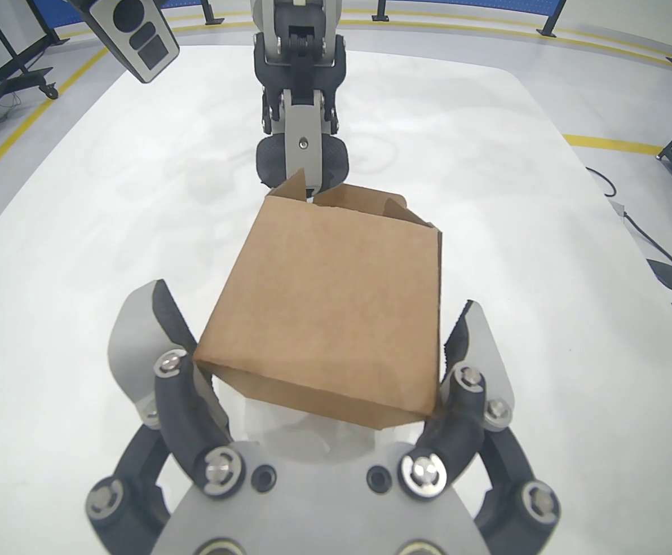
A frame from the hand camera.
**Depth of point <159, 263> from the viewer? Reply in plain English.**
Point <159, 263> is at a depth of 0.197 metres.

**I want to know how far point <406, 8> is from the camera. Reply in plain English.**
The distance from the camera to point <406, 8> comes out to 2.307 metres.

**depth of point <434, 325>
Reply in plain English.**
From where the picture was taken, point <434, 325> is about 0.099 metres away.

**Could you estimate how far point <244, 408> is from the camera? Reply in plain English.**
From the lens, point <244, 408> is about 0.149 metres away.

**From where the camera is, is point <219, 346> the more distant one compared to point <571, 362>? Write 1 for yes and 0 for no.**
0

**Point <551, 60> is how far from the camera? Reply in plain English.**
Seen from the camera, point <551, 60> lies at a depth of 2.005 metres.

